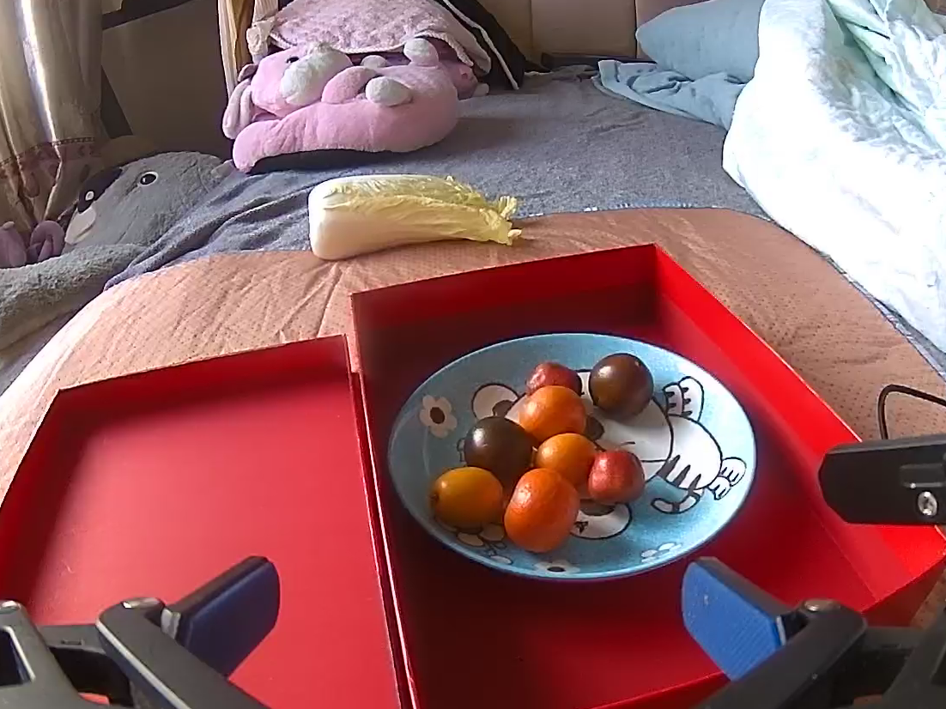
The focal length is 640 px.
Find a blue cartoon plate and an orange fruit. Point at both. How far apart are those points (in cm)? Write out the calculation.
Blue cartoon plate: pixel (695, 444), depth ~ 36.6 cm
Orange fruit: pixel (542, 510), depth ~ 29.9 cm
Difference across the image ~ 10.2 cm
Depth difference = 36.6 - 29.9 = 6.7 cm
Straight-line distance = sqrt(difference across the image**2 + depth difference**2) = sqrt(10.2**2 + 6.7**2) = 12.2 cm
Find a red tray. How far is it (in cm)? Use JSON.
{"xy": [505, 657], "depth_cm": 27.5}
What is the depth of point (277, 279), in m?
0.61
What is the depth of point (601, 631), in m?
0.28
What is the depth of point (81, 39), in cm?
127.8
